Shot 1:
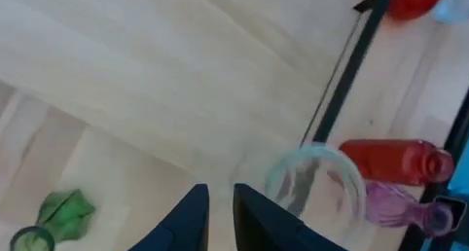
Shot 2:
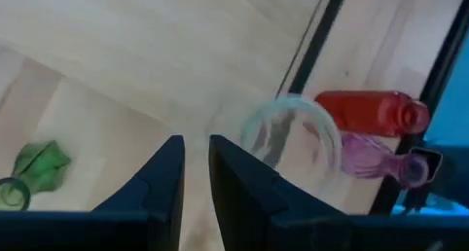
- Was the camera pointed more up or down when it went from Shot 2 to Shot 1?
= up
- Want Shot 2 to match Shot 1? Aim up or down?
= up
